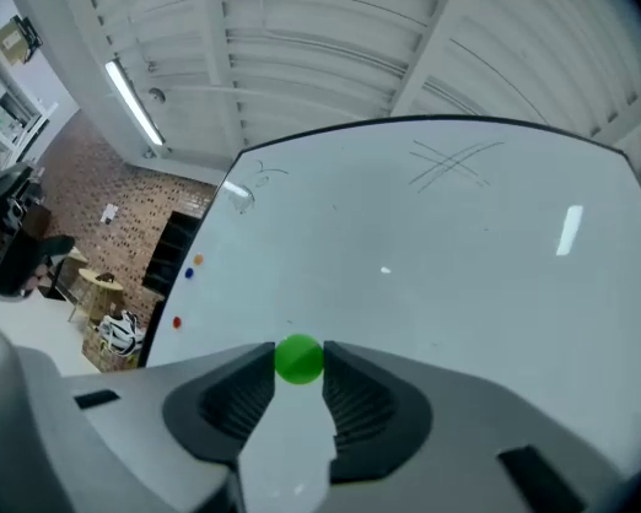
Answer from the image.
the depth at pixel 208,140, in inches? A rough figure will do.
Maybe 78 in.
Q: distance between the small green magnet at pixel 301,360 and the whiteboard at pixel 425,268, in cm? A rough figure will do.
It comes to 21 cm.
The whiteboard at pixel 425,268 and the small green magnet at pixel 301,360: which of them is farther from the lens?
The whiteboard is the more distant one.
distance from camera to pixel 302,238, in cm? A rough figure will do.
Looks like 32 cm.
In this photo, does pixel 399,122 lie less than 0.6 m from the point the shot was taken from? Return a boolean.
true
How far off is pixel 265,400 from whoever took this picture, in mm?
It's 90 mm away.
